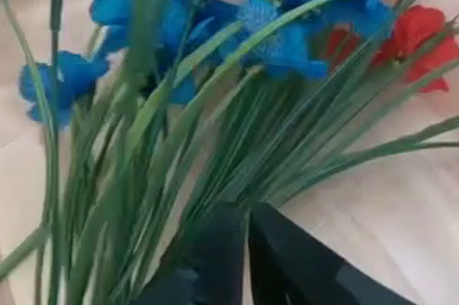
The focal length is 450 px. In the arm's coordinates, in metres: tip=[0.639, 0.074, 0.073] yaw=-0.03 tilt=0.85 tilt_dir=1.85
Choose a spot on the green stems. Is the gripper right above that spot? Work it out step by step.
Green stems: pixel (211, 187)
Spot straight below the gripper: (289, 259)
Gap right in the image ≈ -0.023 m
Gap up in the image ≈ 0.022 m
Image right, in the arm's axes = (cos(yaw), sin(yaw)) = (cos(-0.03), sin(-0.03)) = (1.000, -0.030)
Image up, in the arm's axes = (-sin(yaw), cos(yaw)) = (0.030, 1.000)
Move = gap right * image right + gap up * image up = -0.023 * (1.000, -0.030) + 0.022 * (0.030, 1.000) = (-0.022, 0.023) m
New position = tip + move = (0.639, 0.074) + (-0.022, 0.023) = (0.617, 0.097) m
Distance to move = sqrt((-0.022)^2 + 0.023^2) = 0.032 m
Lined up (within 0.02 m)? 0.032 >= 0.02, so no
